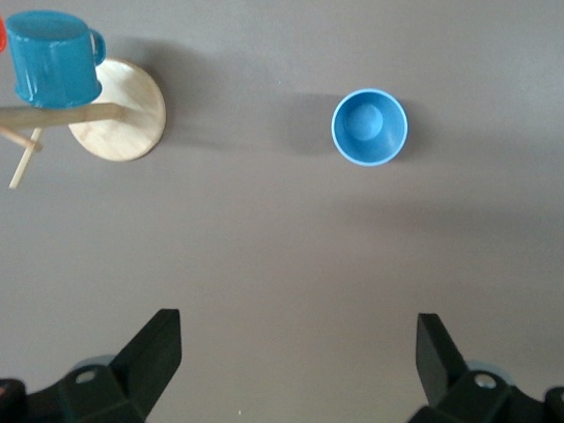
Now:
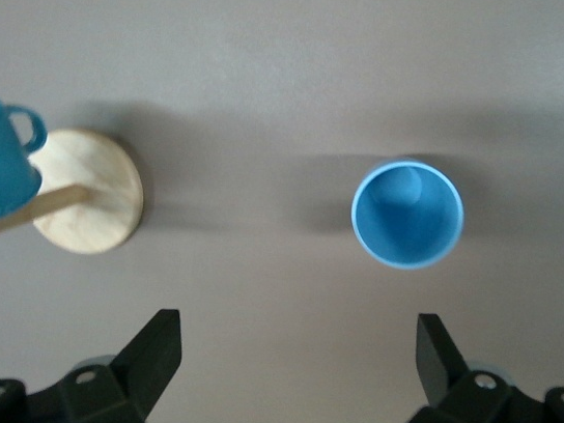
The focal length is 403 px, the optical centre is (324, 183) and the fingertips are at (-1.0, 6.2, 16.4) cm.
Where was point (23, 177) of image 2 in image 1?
[91, 82]
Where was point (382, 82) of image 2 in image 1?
[358, 41]
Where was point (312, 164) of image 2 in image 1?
[302, 100]
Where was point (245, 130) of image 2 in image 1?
[251, 70]
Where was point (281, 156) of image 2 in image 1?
[278, 92]
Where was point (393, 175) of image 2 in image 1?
[363, 112]
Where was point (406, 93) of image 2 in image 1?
[376, 51]
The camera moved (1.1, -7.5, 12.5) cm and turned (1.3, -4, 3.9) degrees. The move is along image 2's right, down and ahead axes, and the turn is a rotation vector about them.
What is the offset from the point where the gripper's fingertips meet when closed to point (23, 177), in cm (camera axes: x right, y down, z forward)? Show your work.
Match in image 1: (91, 82)
Lens distortion: small
Corrected for the turn = (91, 82) rotated by (-1.3, 4, -3.9) degrees = (122, 110)
Shift in x = 122 − 23 = 99 px
Pixels from centre = 122 − 324 = -202 px
Depth = (focal length × move right − pixels from centre × move ahead) / shift = (403 × 1.1 − (-202) × 12.5) / 99 = (443.3 − (-2525)) / 99 = 2968.3 / 99 = 30.0 cm
Right of the camera ≈ -22.7 cm
Down from the camera ≈ -0.5 cm
From the fingertips = (right, down, depth) − fingertips = (-22.7, -0.5, 30.0) − (-1.0, 6.2, 16.4) = (-21.7, -6.7, 13.6) cm
Between the fingers? no
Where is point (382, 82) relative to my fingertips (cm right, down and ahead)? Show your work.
Match in image 1: (358, 41)
Lens distortion: small
Corrected for the turn = (358, 41) rotated by (-1.3, 4, -3.9) degrees = (377, 47)
Shift in y = 47 − 82 = -35 px
Pixels from centre = 47 − 183 = -136 px
Depth = (focal length × move down − pixels from centre × move ahead) / shift = (403 × (-7.5) − (-136) × 12.5) / (-35) = (-3022.5 − (-1700)) / (-35) = -1322.5 / (-35) = 37.8 cm
Right of the camera = (x − centre x) × depth / focal length = (382 − 324) × 37.8 / 403 = 5.4 cm
Down from the camera = (y − centre y) × depth / focal length = (82 − 183) × 37.8 / 403 = -9.5 cm
From the fingertips = (right, down, depth) − fingertips = (5.4, -9.5, 37.8) − (-1.0, 6.2, 16.4) = (6.4, -15.7, 21.4) cm
Between the fingers? no
